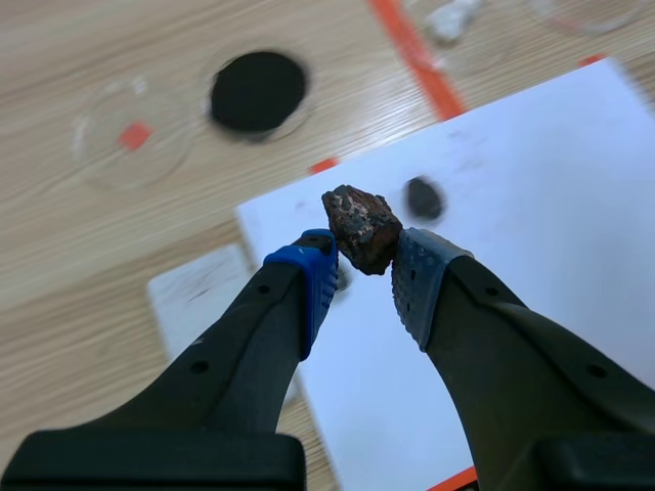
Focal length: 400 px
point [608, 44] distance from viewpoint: 12 in
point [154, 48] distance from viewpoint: 13 in
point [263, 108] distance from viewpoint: 11 in
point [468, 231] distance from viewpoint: 10 in
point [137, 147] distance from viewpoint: 11 in
